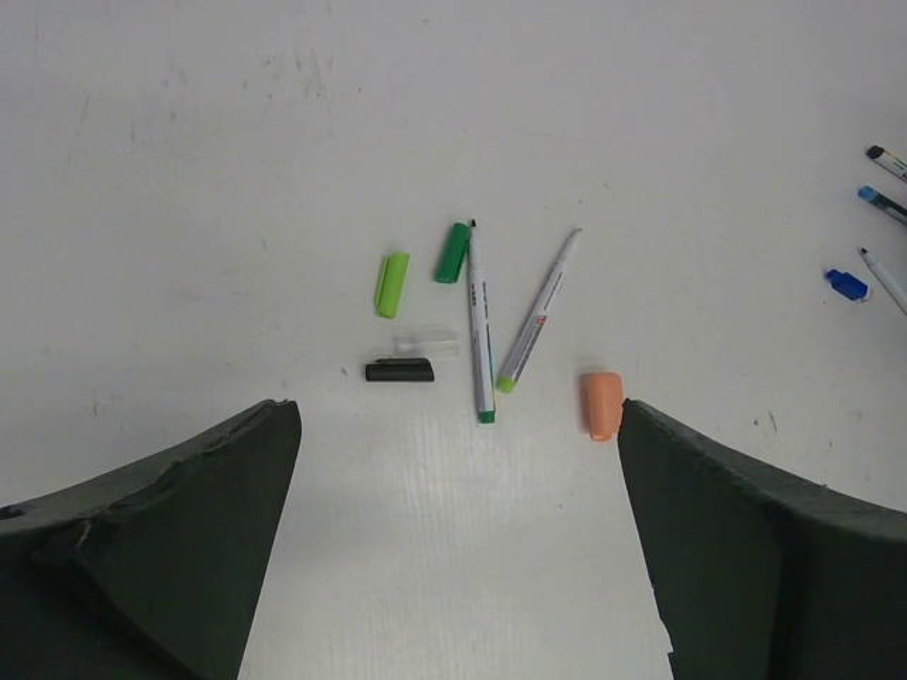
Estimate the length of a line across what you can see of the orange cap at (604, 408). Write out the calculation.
Physical span ≈ 4.5 cm
Edge pixels: (604, 373), (604, 441)
Span in the image = 441 - 373 = 68 px
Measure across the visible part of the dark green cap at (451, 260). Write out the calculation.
Physical span ≈ 4.1 cm
Edge pixels: (444, 282), (464, 224)
Span in the image = sqrt((464 - 444)^2 + (282 - 224)^2) = 61 px
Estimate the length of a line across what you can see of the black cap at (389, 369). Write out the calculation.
Physical span ≈ 3.9 cm
Edge pixels: (366, 369), (431, 369)
Span in the image = 431 - 366 = 65 px
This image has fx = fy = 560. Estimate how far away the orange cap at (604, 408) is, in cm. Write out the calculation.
Depth = focal length * physical span / span in the image = 560 * 4.5 / 68 = 37.1 cm
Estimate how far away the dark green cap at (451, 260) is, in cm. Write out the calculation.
Depth = focal length * physical span / span in the image = 560 * 4.1 / 61 = 37.6 cm
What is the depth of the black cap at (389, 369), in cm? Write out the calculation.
Depth = focal length * physical span / span in the image = 560 * 3.9 / 65 = 33.6 cm
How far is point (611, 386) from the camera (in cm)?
36.3
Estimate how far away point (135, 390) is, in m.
0.299
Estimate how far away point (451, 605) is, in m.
0.328
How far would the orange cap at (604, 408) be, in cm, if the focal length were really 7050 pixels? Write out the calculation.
Depth = focal length * physical span / span in the image = 7050 * 4.5 / 68 = 466.5 cm
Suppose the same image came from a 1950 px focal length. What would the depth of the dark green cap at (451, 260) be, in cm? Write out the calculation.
Depth = focal length * physical span / span in the image = 1950 * 4.1 / 61 = 131.1 cm
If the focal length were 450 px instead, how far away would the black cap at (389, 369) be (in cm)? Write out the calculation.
Depth = focal length * physical span / span in the image = 450 * 3.9 / 65 = 27.0 cm
